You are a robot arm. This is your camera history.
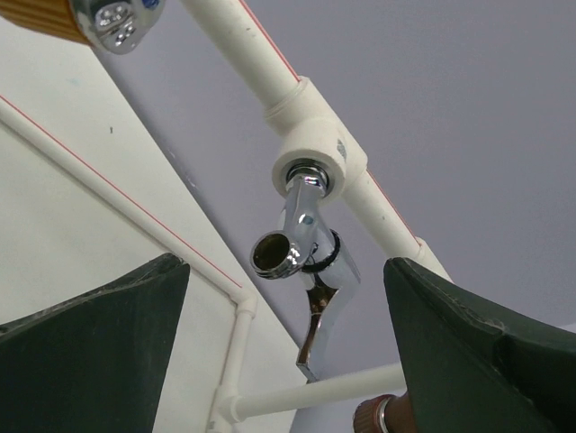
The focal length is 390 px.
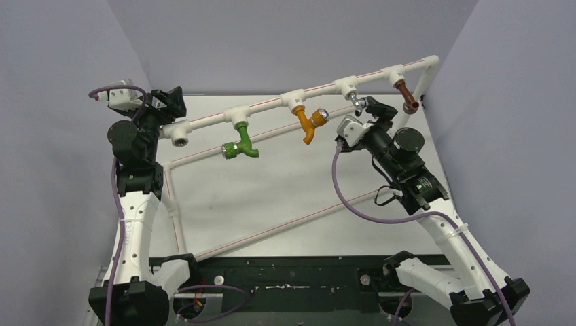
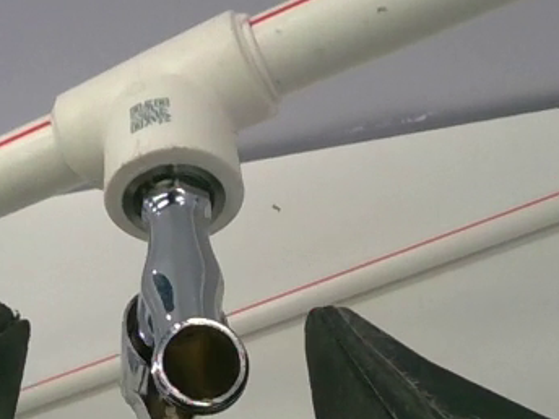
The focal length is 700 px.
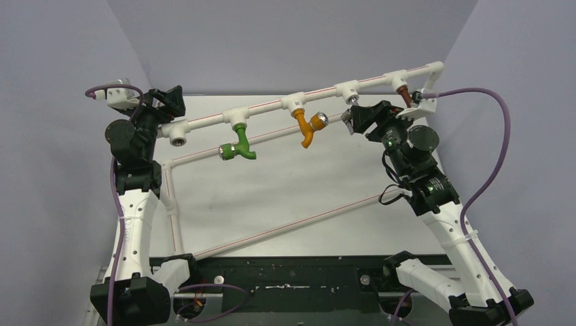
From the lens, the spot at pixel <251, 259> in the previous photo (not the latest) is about 67.4 centimeters away.
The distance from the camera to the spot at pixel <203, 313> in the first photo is 61.0 centimeters.
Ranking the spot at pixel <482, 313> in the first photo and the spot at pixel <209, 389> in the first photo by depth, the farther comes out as the spot at pixel <209, 389> in the first photo.
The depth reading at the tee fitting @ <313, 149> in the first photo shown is 18.5 centimeters.
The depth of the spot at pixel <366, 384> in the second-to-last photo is 10.5 centimeters.
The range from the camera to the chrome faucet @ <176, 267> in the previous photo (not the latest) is 16.3 centimeters.
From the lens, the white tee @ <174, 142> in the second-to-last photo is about 17.6 centimeters away.
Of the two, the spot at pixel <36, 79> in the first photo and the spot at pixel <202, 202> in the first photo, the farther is the spot at pixel <202, 202> in the first photo.
